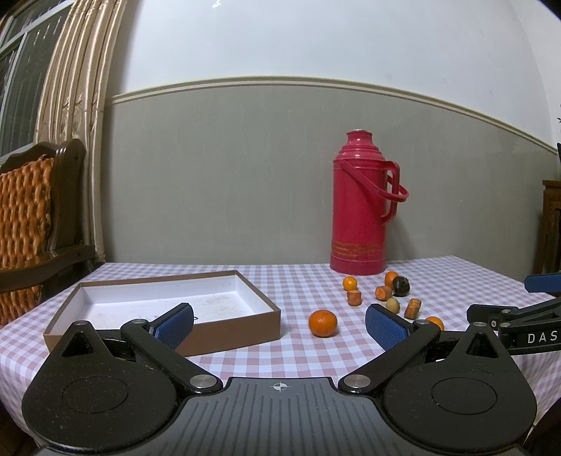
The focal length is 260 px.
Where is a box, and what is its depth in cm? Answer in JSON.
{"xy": [252, 322], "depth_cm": 32.7}
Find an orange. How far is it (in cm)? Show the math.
Pixel: (322, 322)
Edges: (308, 323), (337, 323)
Span in the image = 337 - 308 = 29 px
Real span ≈ 4.1 cm
Depth = focal length · real span / span in the image = 260 · 4.1 / 29 = 36.8 cm
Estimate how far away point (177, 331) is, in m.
0.117
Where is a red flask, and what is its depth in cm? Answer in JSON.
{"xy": [361, 179], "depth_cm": 57.2}
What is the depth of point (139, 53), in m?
0.652
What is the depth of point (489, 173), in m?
0.760
